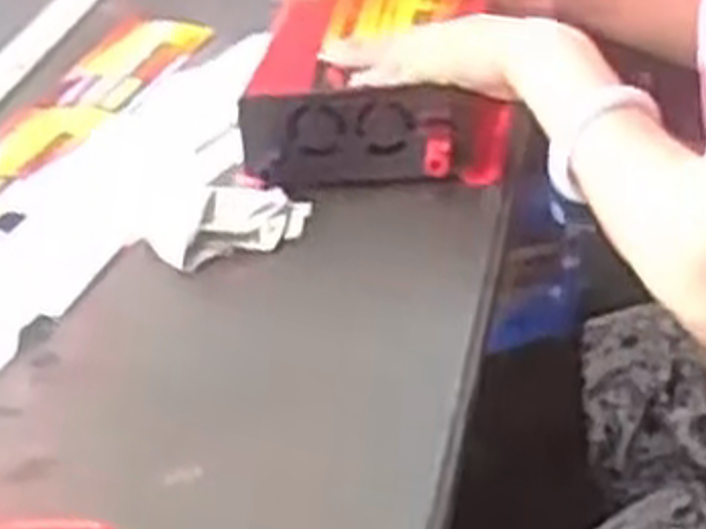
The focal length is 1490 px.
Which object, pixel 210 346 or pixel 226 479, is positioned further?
pixel 210 346

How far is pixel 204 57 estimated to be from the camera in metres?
1.099

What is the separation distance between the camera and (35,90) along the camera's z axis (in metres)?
1.292

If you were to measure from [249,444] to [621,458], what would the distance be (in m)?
0.390

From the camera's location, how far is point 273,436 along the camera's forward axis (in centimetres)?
70.1

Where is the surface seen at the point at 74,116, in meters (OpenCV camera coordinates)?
(-0.184, -0.098, 1.009)

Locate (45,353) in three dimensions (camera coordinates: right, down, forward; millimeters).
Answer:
(-156, 45, 771)

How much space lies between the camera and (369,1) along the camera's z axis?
92.2 cm

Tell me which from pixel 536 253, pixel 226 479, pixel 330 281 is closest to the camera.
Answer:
pixel 226 479

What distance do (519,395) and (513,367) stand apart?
2.4cm

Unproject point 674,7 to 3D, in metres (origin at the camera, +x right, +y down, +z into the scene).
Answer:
(0.216, -0.173, 0.994)

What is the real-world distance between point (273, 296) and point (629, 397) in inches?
11.88

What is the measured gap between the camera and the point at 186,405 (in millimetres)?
719

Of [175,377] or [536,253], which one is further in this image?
[536,253]

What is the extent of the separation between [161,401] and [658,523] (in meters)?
0.312

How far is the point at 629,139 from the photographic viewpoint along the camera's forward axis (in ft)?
2.479

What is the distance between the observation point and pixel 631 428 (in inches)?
38.69

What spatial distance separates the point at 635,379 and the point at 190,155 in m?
0.331

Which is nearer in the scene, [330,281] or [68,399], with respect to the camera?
[68,399]

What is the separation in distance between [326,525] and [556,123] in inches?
10.15

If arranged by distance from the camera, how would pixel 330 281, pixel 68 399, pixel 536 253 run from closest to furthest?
pixel 68 399 → pixel 330 281 → pixel 536 253

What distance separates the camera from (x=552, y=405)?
107.6cm

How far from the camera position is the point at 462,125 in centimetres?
88.1
